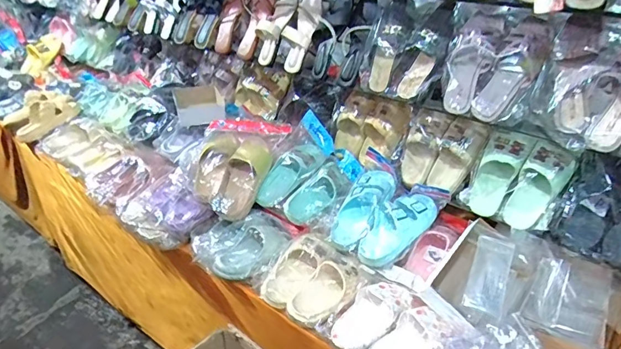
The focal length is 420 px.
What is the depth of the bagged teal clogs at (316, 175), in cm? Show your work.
Edges: (319, 119), (259, 205)
True span ≈ 29.4 cm
Apparent span = √((319 - 259)² + (205 - 119)²) = 105 px
Depth = focal length × true span / apparent span = 420 × 29.4 / 105 = 117.6 cm
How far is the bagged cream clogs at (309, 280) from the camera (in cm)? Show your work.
Edges: (335, 249), (287, 313)
True span ≈ 18.3 cm
Apparent span = √((335 - 287)² + (313 - 249)²) = 80 px
Depth = focal length × true span / apparent span = 420 × 18.3 / 80 = 96.1 cm
